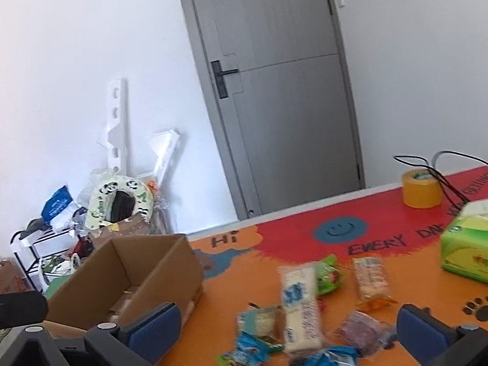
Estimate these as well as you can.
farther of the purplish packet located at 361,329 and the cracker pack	the cracker pack
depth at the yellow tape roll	0.583 meters
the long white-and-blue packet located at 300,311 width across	0.041 meters
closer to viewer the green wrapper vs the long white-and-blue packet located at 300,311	the long white-and-blue packet
